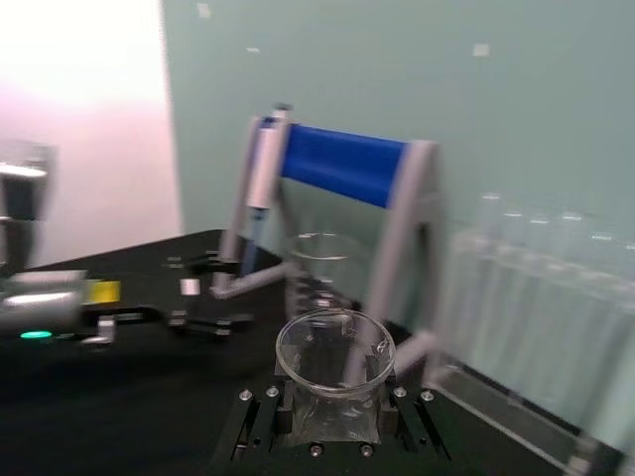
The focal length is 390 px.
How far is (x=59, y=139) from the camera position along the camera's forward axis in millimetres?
870

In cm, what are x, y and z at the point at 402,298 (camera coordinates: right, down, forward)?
(12.2, 8.5, 54.8)

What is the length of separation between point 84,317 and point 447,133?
1.350 ft

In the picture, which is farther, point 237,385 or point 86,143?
point 86,143

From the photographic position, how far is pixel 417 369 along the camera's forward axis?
18.48 inches

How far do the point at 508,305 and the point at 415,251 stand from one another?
130 millimetres

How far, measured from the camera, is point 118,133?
0.940 m

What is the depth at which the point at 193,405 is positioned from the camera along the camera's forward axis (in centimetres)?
40.5

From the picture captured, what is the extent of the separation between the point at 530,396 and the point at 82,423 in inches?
18.34

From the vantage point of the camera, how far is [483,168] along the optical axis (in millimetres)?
418

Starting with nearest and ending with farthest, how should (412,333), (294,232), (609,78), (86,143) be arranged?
(609,78)
(412,333)
(294,232)
(86,143)

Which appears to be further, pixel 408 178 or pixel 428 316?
pixel 428 316

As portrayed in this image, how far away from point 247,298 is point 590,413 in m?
0.447

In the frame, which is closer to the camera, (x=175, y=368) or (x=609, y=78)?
(x=609, y=78)

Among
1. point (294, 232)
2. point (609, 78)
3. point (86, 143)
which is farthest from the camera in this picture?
point (86, 143)

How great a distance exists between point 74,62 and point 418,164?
84.0cm

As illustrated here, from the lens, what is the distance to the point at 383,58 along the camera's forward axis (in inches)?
18.99

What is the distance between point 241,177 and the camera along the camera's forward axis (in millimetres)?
556

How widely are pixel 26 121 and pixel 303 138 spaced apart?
2.294 feet

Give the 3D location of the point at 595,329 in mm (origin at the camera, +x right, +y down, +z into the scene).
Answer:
(263, 86, 363)

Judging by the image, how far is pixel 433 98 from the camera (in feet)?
1.455

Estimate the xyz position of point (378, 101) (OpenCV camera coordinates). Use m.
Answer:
(0.082, -0.177, 0.503)

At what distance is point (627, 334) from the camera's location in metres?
0.348
